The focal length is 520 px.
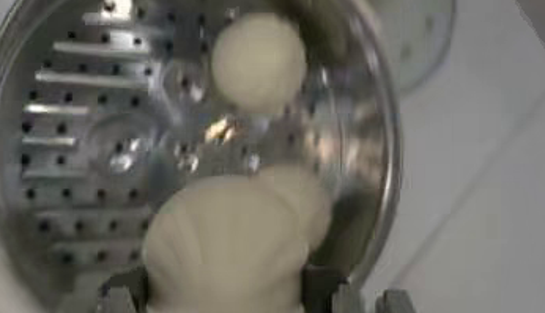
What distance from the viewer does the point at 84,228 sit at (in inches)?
14.28

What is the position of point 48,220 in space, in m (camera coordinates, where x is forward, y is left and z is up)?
(0.352, 0.160, -0.046)

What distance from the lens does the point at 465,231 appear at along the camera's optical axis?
661 millimetres

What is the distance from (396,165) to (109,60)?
0.228 m

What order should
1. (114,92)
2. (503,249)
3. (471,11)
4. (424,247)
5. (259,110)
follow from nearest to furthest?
(114,92) → (259,110) → (503,249) → (424,247) → (471,11)

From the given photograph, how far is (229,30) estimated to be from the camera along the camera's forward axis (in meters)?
0.407

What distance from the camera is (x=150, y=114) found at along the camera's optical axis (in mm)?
388

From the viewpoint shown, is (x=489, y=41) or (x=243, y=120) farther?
(x=489, y=41)

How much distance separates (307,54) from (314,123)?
58 mm

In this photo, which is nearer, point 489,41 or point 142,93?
point 142,93

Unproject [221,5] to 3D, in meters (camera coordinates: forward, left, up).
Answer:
(0.418, 0.042, 0.122)

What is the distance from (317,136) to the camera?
440mm

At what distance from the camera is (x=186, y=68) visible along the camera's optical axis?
1.323 ft

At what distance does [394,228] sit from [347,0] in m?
0.358

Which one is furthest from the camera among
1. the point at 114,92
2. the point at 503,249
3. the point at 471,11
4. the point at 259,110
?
the point at 471,11

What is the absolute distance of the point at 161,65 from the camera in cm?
39.4

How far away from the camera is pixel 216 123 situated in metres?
0.411

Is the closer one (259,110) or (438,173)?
(259,110)

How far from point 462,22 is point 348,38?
1.308 feet

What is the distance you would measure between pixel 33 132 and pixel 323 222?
22.3cm

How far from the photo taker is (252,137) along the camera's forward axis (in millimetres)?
423

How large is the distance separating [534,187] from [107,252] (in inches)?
20.03

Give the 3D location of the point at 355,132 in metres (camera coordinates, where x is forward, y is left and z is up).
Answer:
(0.424, -0.064, 0.019)
